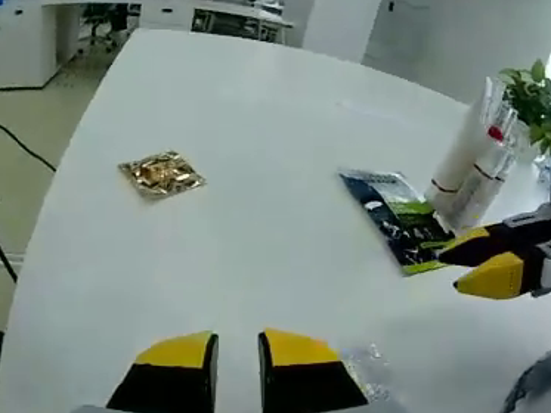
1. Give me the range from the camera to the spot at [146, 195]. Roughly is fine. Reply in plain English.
The camera is 0.24 metres from the spot at [146, 195].
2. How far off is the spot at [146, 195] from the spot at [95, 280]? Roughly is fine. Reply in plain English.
That's roughly 0.09 metres.
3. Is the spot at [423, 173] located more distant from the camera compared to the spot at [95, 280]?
Yes
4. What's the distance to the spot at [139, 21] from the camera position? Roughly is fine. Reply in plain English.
Somewhere near 1.83 metres.
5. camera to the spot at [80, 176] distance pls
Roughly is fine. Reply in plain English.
It's 0.23 metres away.
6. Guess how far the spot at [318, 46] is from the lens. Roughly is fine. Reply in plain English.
2.58 metres from the camera.
